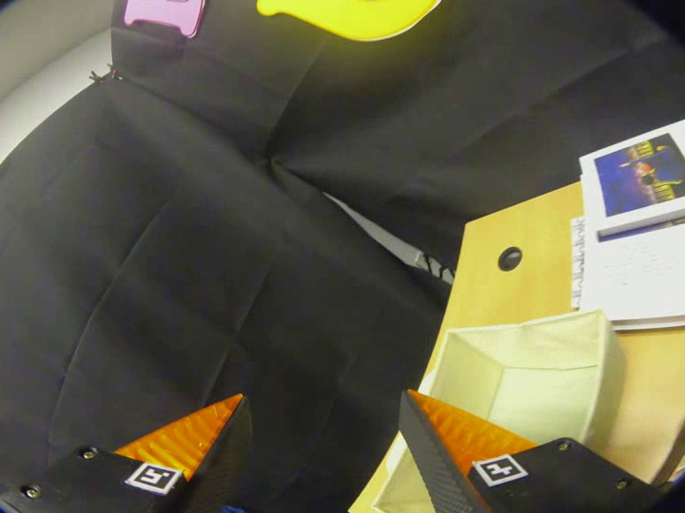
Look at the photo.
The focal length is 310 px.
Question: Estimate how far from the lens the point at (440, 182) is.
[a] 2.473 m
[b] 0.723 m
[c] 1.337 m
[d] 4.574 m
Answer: b

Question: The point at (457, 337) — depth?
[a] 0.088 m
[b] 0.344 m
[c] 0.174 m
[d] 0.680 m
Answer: b

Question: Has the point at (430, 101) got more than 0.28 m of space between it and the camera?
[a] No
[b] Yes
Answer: b

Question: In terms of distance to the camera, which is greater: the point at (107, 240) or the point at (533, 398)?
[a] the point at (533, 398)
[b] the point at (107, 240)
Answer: b

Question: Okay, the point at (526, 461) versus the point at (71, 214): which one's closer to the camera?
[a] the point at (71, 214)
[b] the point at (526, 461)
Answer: b

